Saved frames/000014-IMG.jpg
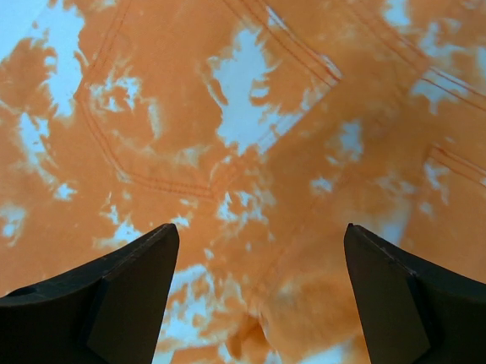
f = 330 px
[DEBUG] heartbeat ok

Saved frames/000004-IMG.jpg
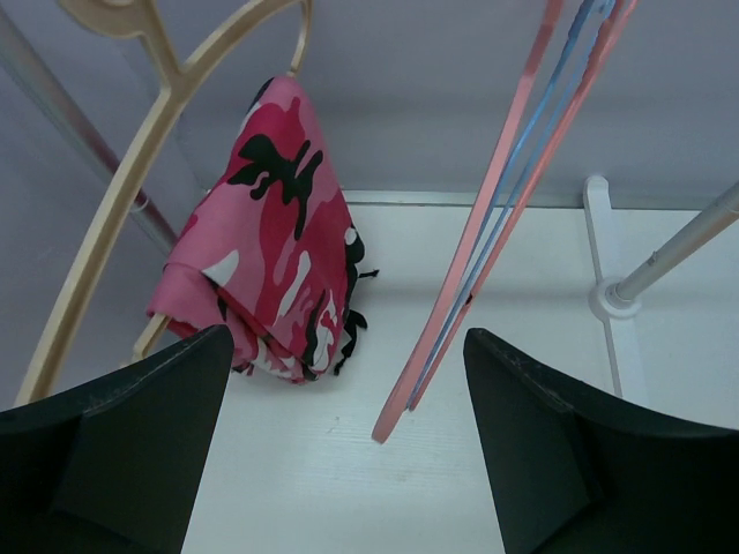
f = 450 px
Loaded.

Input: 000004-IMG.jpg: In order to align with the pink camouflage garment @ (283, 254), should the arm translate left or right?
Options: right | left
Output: left
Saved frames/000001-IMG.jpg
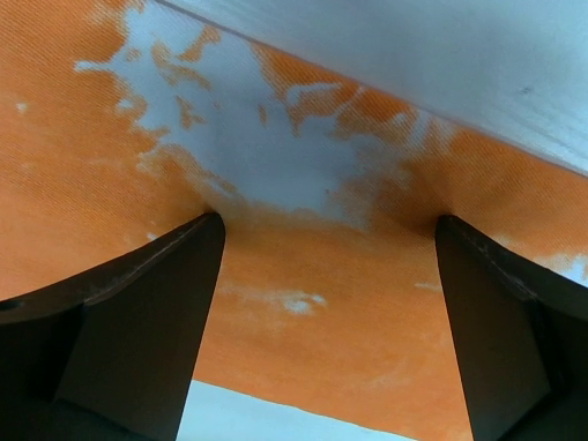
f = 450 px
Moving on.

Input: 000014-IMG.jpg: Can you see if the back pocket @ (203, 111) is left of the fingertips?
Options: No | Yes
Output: Yes
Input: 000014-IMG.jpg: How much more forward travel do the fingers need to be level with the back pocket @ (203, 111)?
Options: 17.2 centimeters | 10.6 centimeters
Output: 10.6 centimeters
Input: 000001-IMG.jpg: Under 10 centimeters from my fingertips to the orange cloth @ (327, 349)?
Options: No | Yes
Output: Yes
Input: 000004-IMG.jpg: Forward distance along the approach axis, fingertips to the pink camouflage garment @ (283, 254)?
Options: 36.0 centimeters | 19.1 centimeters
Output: 19.1 centimeters
